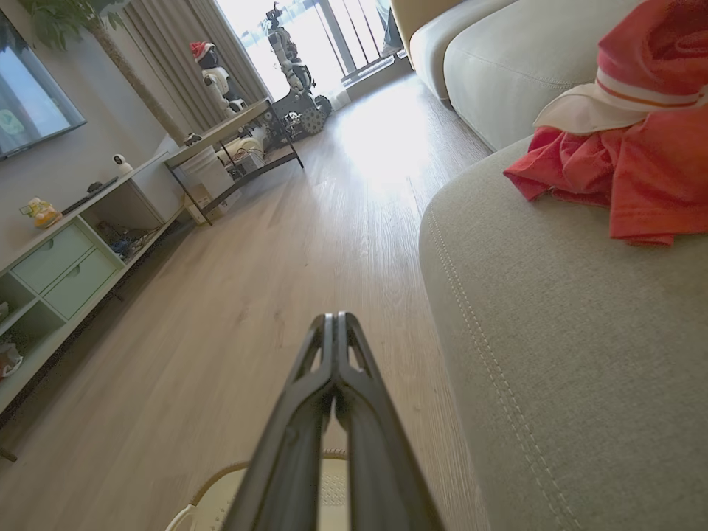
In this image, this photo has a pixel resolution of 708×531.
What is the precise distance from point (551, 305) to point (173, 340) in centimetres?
129.6

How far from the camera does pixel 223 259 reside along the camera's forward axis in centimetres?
167.6

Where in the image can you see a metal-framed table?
[229,147]

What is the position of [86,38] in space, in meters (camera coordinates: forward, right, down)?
(2.481, -1.934, -1.647)

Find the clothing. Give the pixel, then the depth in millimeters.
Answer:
(679, 133), 201 millimeters

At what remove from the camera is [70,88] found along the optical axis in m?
2.202

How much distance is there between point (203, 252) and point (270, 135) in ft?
5.771

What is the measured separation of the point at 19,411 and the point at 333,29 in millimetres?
3520

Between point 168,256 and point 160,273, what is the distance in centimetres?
21.7

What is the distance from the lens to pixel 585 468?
18.1cm

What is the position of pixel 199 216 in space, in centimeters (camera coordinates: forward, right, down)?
(229.8, -99.2, -31.5)

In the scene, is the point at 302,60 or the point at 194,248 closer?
the point at 194,248

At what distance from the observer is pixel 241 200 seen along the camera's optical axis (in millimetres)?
2414

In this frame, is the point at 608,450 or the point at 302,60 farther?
the point at 302,60

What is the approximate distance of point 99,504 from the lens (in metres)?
0.792

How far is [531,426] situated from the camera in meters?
0.215

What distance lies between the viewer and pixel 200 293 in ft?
4.876

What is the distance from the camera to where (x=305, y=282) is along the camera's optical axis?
1.158 m

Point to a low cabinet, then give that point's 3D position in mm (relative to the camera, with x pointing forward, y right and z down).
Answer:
(31, 288), at (1341, -1261, 91)

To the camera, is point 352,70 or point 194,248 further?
point 352,70
